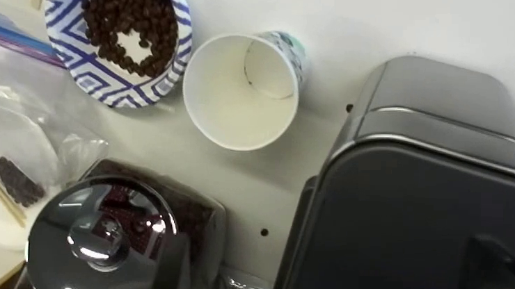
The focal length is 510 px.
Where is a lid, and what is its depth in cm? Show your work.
Location: (102, 226)
Edge pixels: (28, 271), (169, 208)
Apparent size = √((169 − 28)² + (271 − 208)²) = 154 px
Physical size ≈ 12.6 cm
Distance from the camera = focal length × physical size ÷ apparent size = 510 × 12.6 ÷ 154 = 41.7 cm
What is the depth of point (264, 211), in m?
0.545
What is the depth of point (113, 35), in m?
0.512
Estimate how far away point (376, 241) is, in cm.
27.5
